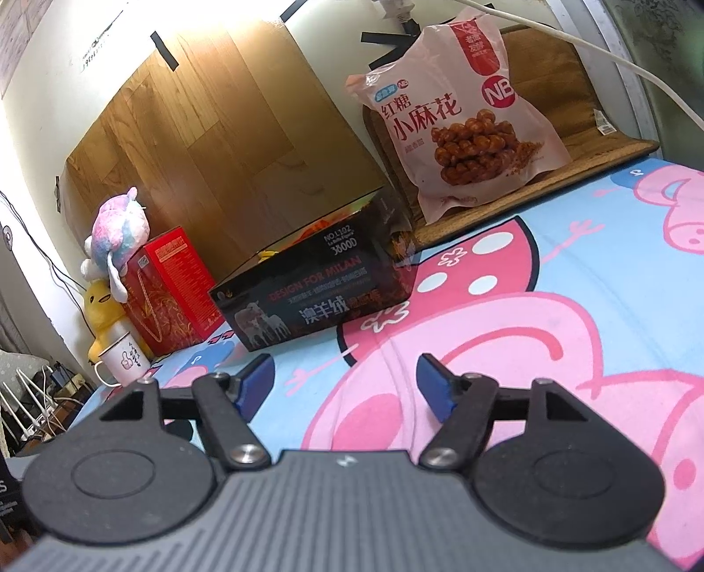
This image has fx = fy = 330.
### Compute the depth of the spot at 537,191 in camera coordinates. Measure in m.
The spot at 537,191 sits about 0.289 metres away.

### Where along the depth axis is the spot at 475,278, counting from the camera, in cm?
The camera is 23.5 centimetres from the spot at 475,278.

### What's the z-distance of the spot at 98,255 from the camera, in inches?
The depth is 18.8 inches.

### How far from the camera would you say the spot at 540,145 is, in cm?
Depth: 31.7 centimetres.

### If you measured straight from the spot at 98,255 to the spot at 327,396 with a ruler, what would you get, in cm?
~53.3 centimetres

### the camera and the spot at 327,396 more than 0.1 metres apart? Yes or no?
Yes

